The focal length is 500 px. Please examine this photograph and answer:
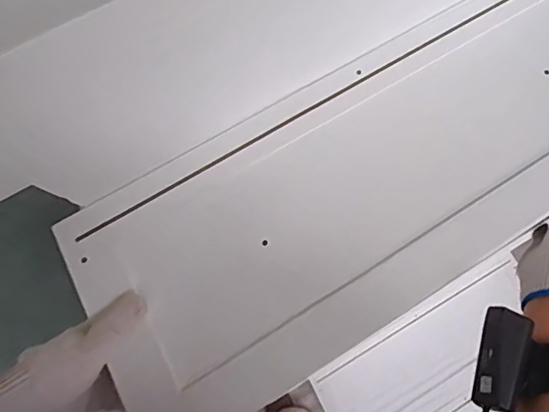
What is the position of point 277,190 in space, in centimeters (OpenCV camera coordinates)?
(0.4, -1.5, 45.4)

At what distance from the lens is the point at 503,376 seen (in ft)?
1.180

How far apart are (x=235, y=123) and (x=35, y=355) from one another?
0.754 feet

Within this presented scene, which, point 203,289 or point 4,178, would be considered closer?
point 4,178

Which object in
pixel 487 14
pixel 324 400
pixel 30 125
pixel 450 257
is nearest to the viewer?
pixel 30 125

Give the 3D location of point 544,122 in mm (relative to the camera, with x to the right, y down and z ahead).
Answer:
(248, -76, 424)

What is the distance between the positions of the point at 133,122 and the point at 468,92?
0.295 meters

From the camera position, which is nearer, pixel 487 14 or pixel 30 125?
pixel 30 125

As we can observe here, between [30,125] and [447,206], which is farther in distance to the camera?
[447,206]

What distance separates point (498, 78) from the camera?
44.7 cm

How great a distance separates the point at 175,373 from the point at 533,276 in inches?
12.01

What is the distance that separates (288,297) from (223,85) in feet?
0.595

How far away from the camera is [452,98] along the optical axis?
453mm

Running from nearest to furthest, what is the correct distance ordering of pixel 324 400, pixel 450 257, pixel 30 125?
pixel 30 125, pixel 450 257, pixel 324 400

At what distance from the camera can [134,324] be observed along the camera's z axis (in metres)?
0.440

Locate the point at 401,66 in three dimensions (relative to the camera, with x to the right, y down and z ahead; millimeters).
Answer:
(121, -134, 462)

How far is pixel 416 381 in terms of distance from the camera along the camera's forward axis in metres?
1.273

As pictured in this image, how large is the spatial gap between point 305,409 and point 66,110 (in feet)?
3.646

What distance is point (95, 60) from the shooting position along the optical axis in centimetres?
32.9

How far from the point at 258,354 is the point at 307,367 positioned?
0.132ft

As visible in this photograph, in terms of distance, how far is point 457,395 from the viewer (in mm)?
1239

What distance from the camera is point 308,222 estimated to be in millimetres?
444

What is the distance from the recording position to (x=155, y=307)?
444mm
